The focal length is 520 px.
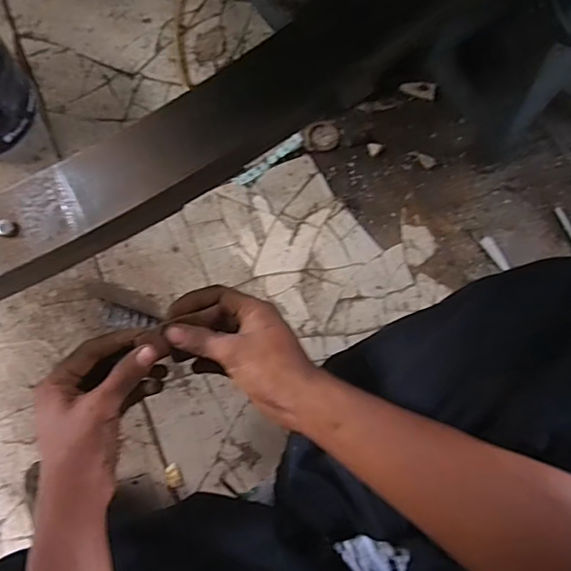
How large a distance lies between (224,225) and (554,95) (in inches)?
16.12

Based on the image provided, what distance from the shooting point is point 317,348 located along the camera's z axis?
1.952 ft

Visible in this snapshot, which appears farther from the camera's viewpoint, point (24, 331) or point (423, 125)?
point (423, 125)

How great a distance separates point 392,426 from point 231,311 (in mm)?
159

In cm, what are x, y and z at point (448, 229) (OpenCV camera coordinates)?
(19.4, -6.7, 64.6)

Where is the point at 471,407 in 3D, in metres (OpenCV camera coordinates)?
(0.137, 0.091, 0.396)

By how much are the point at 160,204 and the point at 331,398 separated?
194mm

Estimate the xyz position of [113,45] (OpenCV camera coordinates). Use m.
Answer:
(-0.228, -0.318, 0.677)

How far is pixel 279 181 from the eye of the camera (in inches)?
25.75

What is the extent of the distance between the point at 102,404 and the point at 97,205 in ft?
0.478

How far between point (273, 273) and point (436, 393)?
0.265 m

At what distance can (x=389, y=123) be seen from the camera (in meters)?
0.680

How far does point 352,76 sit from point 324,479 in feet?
1.041

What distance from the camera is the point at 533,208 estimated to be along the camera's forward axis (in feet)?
2.154

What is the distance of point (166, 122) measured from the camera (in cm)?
37.5

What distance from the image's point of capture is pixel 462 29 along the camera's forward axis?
63.3cm

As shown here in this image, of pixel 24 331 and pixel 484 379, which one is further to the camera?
pixel 24 331

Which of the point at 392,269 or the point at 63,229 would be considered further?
the point at 392,269

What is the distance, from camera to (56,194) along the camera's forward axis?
0.371 meters

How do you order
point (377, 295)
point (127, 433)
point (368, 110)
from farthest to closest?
point (368, 110)
point (377, 295)
point (127, 433)

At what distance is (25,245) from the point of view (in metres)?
0.361

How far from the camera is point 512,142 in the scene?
2.141 feet

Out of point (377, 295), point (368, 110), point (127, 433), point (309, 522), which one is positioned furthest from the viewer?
point (368, 110)
